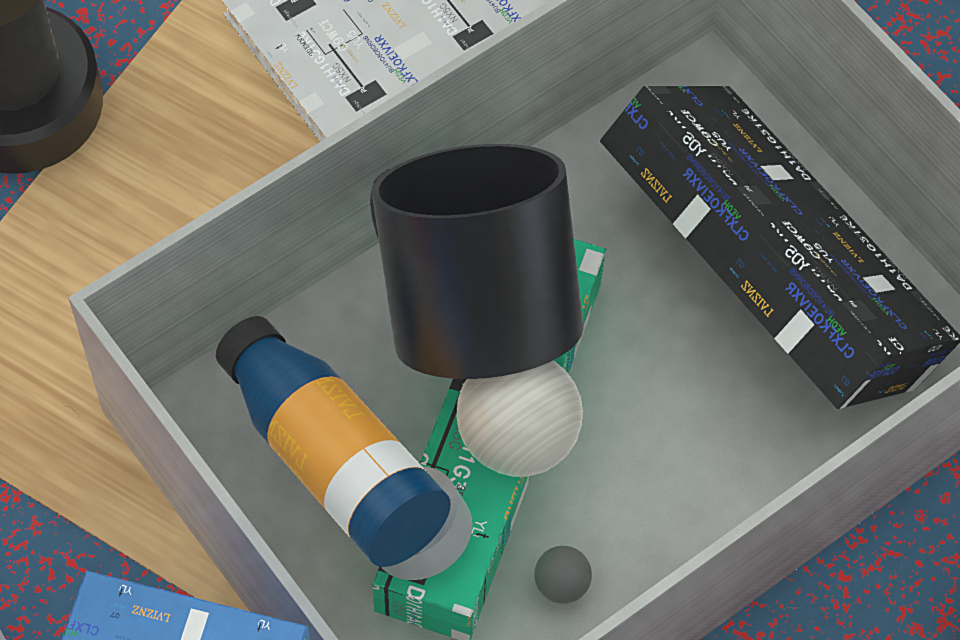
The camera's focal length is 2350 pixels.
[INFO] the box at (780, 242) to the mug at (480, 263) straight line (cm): 15.8
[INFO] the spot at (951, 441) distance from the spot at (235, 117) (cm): 39.6
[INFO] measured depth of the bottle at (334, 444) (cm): 101.2
